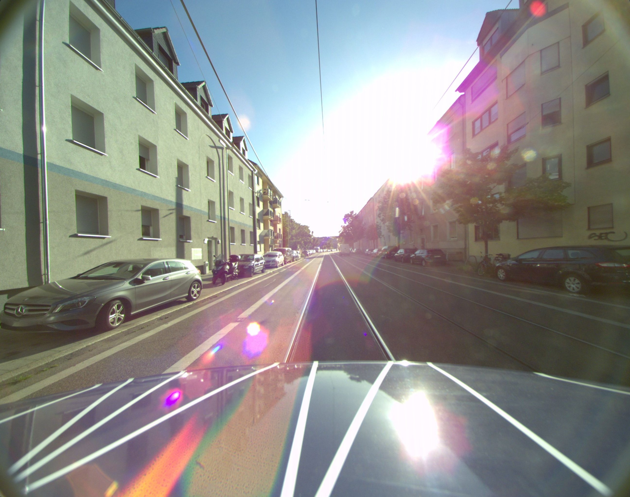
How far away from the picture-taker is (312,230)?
59.8m

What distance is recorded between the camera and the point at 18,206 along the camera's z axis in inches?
232

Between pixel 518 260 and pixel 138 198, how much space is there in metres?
16.2

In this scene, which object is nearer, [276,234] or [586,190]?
[586,190]

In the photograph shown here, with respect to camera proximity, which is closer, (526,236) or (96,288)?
(96,288)

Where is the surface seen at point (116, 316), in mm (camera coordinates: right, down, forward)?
(-4304, 1403, 4759)

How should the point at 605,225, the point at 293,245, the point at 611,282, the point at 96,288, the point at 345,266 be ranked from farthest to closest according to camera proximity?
the point at 293,245 → the point at 345,266 → the point at 605,225 → the point at 611,282 → the point at 96,288

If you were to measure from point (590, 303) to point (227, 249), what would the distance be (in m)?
19.2

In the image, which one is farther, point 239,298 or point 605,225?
point 605,225

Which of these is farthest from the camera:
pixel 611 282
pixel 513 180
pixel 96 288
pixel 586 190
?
pixel 513 180

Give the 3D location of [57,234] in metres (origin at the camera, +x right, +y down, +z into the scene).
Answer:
(-7.86, -0.49, 6.73)

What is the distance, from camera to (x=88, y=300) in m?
4.35

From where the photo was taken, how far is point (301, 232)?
49.9m

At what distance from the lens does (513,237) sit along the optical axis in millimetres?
13841

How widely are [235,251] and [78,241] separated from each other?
12476 millimetres

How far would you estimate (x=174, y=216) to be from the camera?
39.1ft

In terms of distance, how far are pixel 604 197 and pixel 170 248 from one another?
65.2 feet

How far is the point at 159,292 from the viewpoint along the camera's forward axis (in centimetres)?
590

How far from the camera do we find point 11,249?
5.74 meters

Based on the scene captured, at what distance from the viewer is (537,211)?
10810 mm

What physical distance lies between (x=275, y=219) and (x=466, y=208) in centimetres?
2702

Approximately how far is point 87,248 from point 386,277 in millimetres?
12749

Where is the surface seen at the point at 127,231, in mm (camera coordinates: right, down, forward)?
(-7753, -803, 9083)
